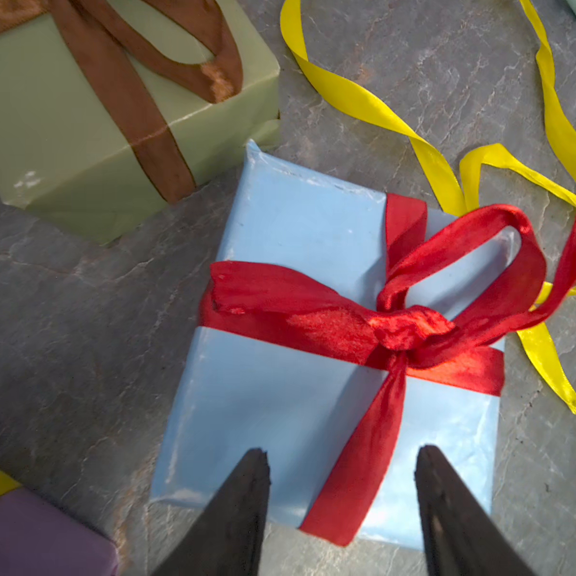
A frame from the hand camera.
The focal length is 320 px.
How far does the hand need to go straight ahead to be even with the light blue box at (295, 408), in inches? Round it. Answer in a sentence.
The remaining forward travel before the fingers are even with the light blue box at (295, 408) is 1 inch.
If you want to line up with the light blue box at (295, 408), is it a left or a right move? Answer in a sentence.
For alignment with the light blue box at (295, 408), the direction of travel is left.
